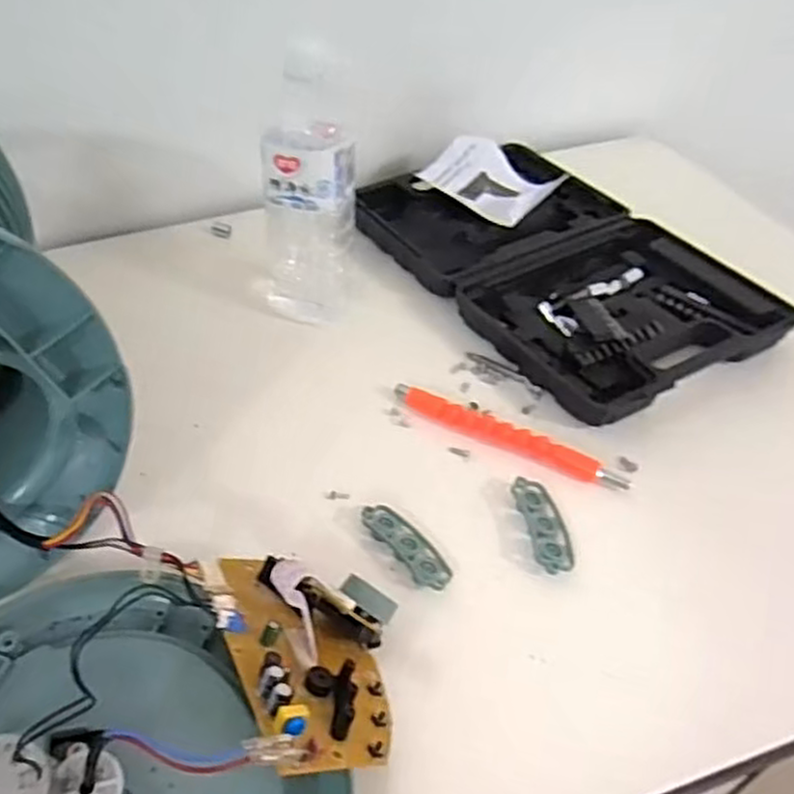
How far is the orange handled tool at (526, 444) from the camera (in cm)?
53.5
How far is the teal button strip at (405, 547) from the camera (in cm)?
47.7
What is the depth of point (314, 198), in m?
0.55
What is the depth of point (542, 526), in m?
0.48
